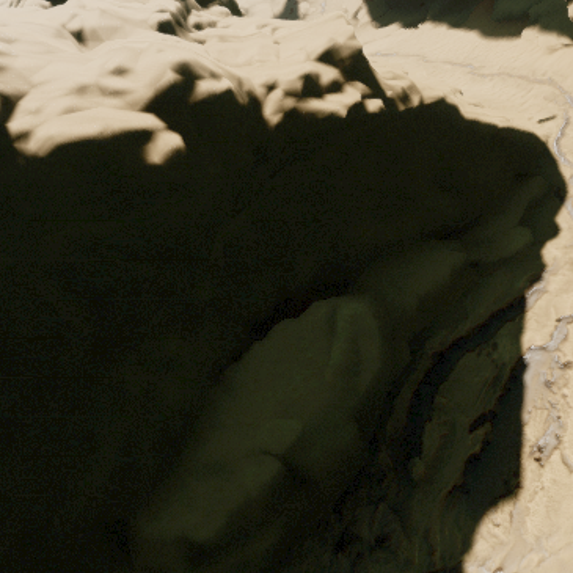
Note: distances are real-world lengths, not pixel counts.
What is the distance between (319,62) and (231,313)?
6909mm

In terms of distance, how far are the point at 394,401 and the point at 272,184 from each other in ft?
19.2

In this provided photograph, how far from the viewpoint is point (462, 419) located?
36.8ft

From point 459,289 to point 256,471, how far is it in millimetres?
6839

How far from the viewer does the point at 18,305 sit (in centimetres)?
949

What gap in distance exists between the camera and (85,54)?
387 inches

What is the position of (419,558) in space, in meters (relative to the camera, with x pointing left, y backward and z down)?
(-2.41, -9.95, 4.82)

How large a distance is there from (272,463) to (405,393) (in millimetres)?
3609

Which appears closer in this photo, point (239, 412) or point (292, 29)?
point (239, 412)

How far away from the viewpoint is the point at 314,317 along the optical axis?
12.6 m

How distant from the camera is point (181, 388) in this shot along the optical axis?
38.3 ft

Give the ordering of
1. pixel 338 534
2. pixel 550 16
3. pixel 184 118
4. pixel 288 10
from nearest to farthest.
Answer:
pixel 184 118
pixel 338 534
pixel 550 16
pixel 288 10

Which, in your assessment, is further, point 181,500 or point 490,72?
point 490,72

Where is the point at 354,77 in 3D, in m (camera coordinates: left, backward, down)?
(-1.67, -11.83, -5.19)

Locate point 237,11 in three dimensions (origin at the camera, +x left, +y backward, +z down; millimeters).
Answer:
(1566, -15026, -8840)

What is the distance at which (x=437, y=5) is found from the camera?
30.1 meters

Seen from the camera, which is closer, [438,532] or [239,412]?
[438,532]

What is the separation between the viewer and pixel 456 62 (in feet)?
82.0

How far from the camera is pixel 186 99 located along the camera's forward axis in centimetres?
860

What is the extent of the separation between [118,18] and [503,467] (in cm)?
1270

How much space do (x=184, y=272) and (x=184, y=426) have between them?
337cm

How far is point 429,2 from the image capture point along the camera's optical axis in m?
31.2

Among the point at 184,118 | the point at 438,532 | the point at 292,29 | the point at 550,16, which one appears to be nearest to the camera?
the point at 184,118
